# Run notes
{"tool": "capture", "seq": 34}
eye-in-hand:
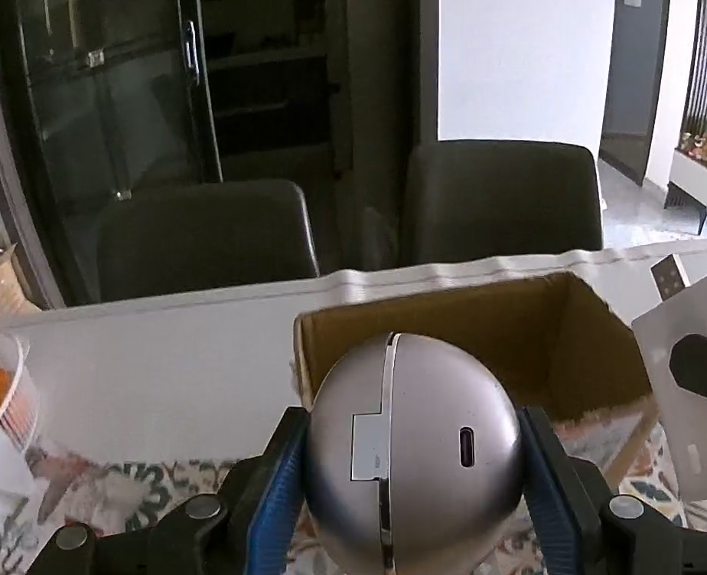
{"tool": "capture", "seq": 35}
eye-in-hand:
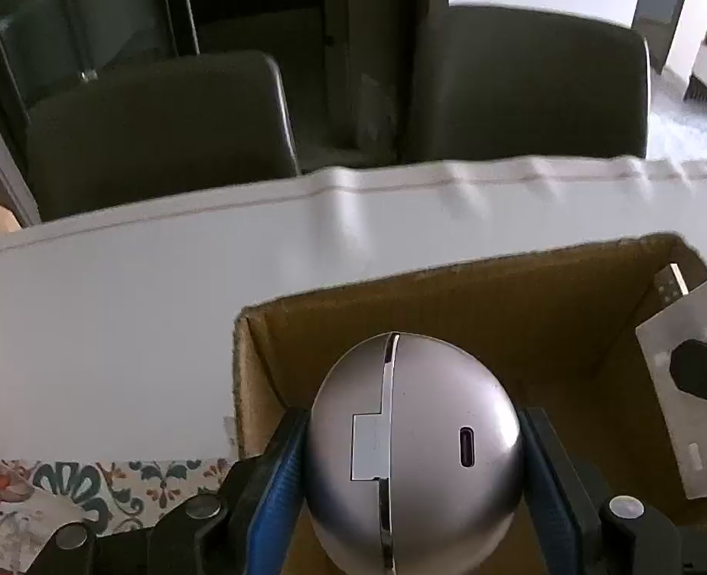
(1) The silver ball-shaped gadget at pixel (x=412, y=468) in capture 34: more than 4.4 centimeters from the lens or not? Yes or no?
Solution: Yes.
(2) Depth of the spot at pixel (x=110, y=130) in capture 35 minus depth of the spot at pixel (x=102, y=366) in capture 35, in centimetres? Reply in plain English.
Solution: Compared with the spot at pixel (x=102, y=366) in capture 35, the spot at pixel (x=110, y=130) in capture 35 is farther from the lens by 13.0 centimeters.
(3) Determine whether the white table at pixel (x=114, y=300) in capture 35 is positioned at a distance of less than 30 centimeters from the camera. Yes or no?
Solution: No.
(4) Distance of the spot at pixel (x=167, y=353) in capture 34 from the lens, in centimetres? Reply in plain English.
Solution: From the lens, the spot at pixel (x=167, y=353) in capture 34 is about 56.4 centimeters away.
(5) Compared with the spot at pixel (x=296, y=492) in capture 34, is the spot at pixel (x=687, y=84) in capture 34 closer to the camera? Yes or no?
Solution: No.
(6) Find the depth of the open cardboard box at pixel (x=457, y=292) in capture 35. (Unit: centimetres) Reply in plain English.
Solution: The photo places the open cardboard box at pixel (x=457, y=292) in capture 35 at a depth of 21.8 centimeters.
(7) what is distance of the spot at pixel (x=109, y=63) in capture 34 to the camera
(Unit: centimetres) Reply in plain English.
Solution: The camera sees the spot at pixel (x=109, y=63) in capture 34 at a depth of 126.9 centimeters.
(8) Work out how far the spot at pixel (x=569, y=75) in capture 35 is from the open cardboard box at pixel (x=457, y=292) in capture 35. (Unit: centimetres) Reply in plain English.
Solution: The actual distance between the spot at pixel (x=569, y=75) in capture 35 and the open cardboard box at pixel (x=457, y=292) in capture 35 is close to 56.1 centimeters.
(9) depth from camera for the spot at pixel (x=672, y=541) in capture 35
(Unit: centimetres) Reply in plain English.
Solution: The estimated depth of the spot at pixel (x=672, y=541) in capture 35 from the camera is 5.8 centimeters.
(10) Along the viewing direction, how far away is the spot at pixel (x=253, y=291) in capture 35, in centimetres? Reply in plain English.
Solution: The spot at pixel (x=253, y=291) in capture 35 has a depth from the camera of 40.7 centimeters.
